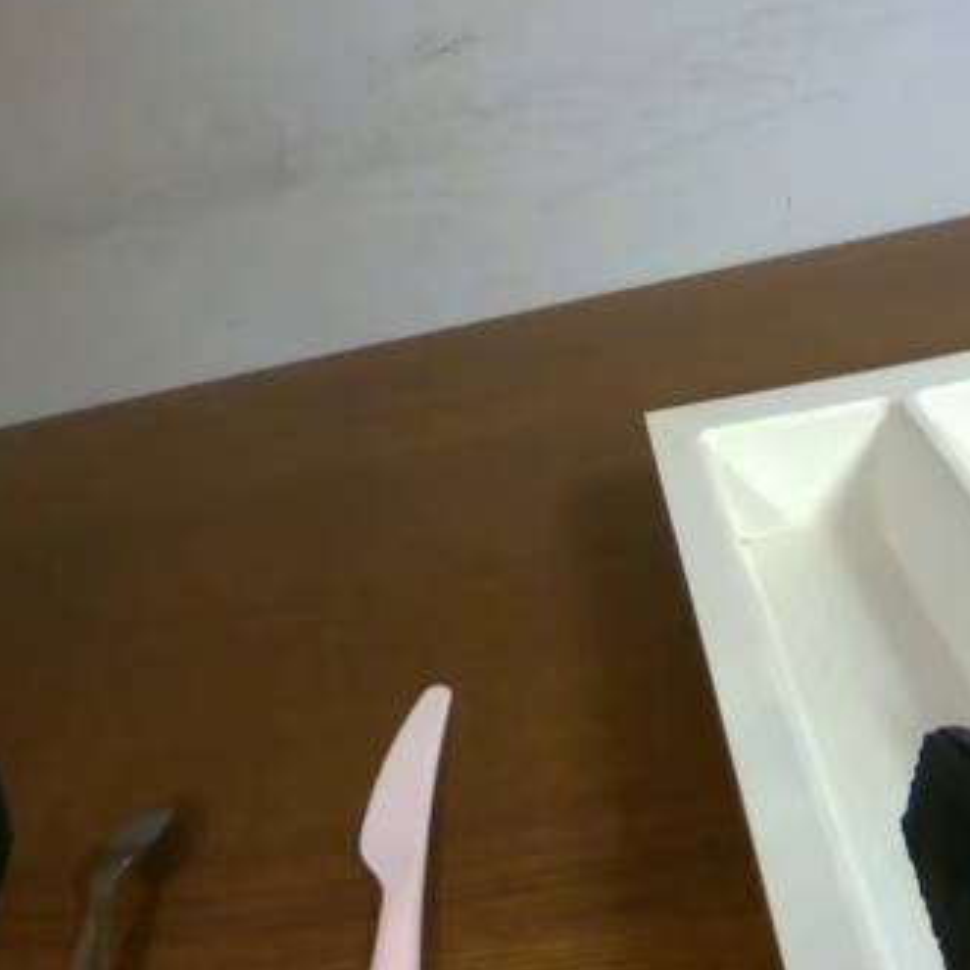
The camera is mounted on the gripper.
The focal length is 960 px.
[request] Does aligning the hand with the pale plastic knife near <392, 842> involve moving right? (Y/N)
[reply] N
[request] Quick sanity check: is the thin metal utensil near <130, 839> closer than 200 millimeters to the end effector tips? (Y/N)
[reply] N
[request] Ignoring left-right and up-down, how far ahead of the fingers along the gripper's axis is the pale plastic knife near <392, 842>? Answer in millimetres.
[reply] 137 millimeters
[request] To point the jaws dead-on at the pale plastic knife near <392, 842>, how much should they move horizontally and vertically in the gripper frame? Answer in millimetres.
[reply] 22 millimeters to the left, then 164 millimeters down
